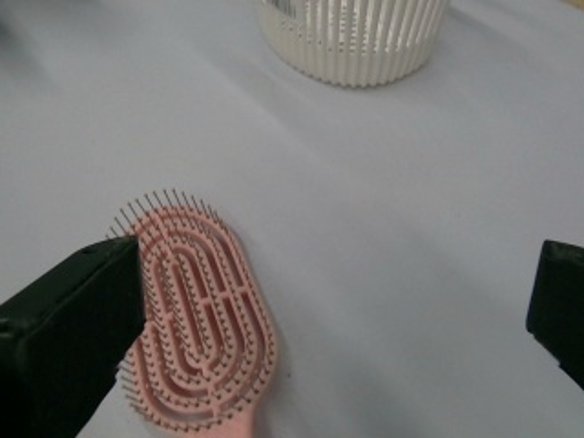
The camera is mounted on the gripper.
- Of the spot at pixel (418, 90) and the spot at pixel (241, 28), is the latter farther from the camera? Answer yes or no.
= yes
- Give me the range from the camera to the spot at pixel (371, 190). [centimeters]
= 24.7
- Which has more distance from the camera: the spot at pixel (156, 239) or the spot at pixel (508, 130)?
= spot at pixel (508, 130)
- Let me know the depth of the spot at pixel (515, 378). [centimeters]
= 18.8
